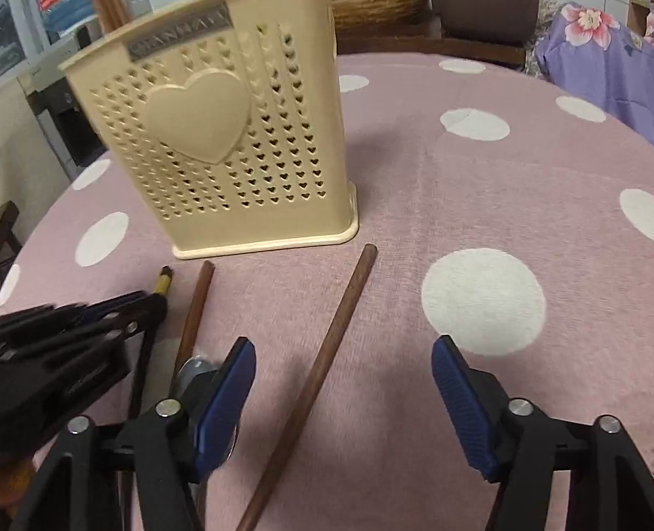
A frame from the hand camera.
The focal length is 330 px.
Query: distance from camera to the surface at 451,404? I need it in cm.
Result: 9.2 centimeters
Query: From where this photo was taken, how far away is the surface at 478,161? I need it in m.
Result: 0.239 meters
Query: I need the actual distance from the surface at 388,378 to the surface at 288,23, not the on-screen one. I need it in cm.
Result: 15.9 centimeters
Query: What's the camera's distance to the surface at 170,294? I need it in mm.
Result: 203 millimeters
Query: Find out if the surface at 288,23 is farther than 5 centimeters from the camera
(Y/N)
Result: Y
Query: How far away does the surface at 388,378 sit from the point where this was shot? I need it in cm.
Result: 14.6 centimeters
